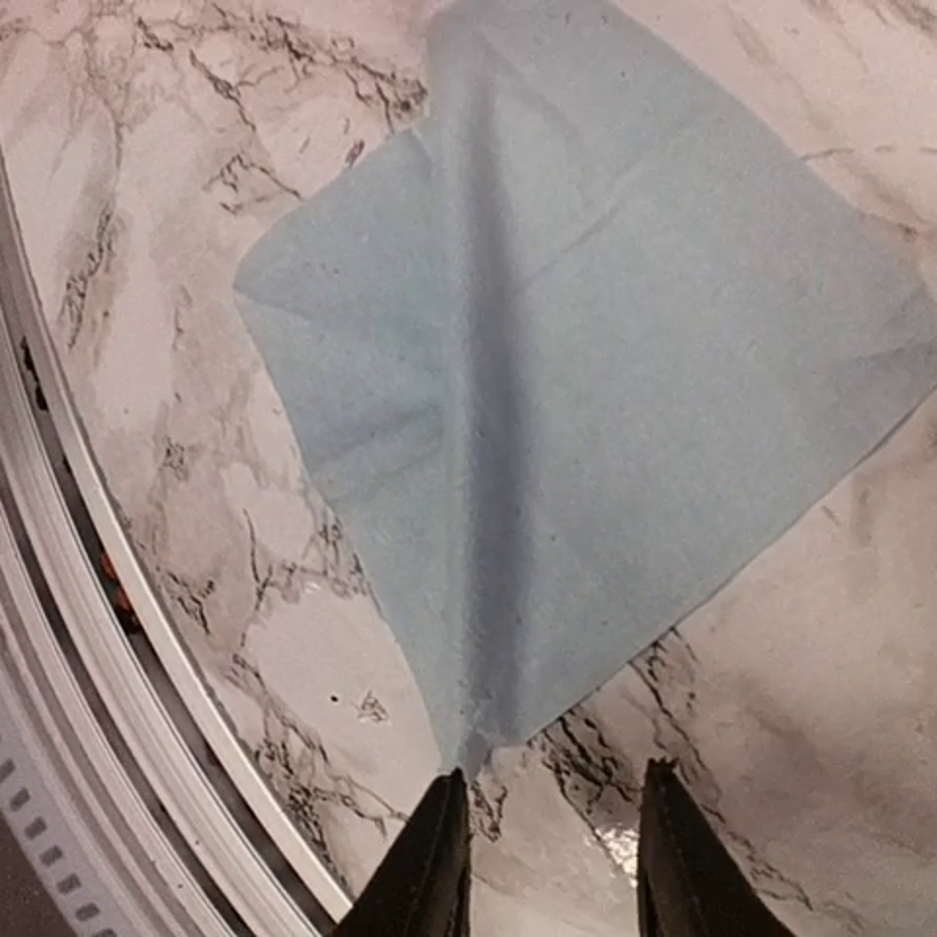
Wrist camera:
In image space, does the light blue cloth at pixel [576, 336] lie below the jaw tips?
no

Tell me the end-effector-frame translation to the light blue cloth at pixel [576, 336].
right 5 millimeters, up 53 millimeters, forward 64 millimeters

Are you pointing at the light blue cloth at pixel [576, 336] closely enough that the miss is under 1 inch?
no

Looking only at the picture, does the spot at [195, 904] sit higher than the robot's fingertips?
no

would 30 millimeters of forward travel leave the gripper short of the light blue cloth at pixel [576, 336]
yes

